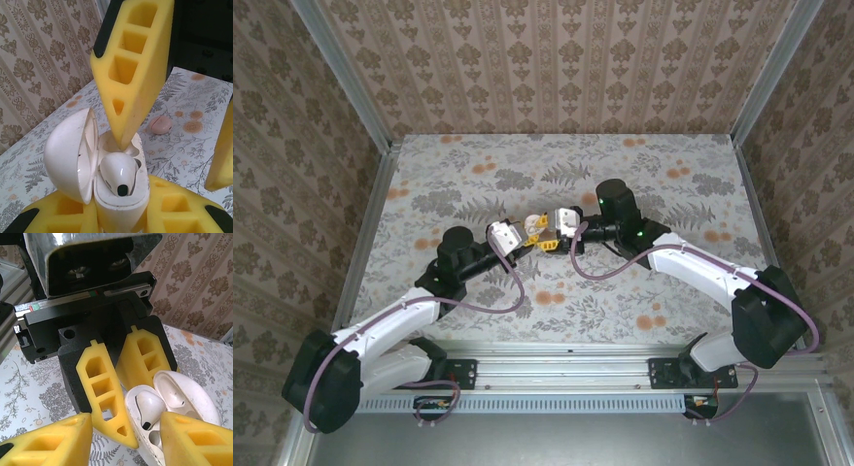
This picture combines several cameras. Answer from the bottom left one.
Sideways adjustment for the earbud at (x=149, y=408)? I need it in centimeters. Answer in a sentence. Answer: With respect to the gripper tips, the lateral displacement of the earbud at (x=149, y=408) is 1.2 centimeters right.
